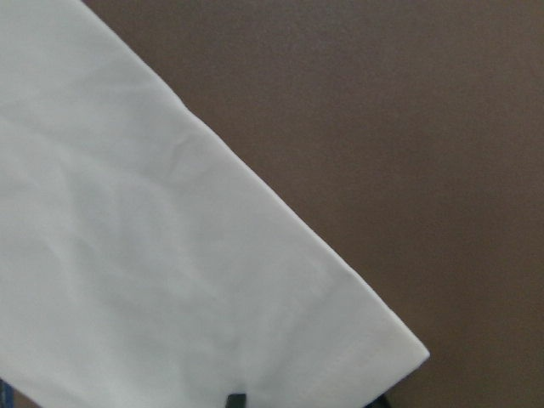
* **Euclidean distance the point at (262, 48) to the point at (365, 50) (centimetres):** 3.9
* **est. distance the point at (458, 246) to the point at (495, 326) (centimetres):** 3.4
* **the point at (371, 48) depth estimate (centimetres):** 14.9
* **the point at (371, 48) to the point at (106, 318) straight line (centimetres):** 14.5
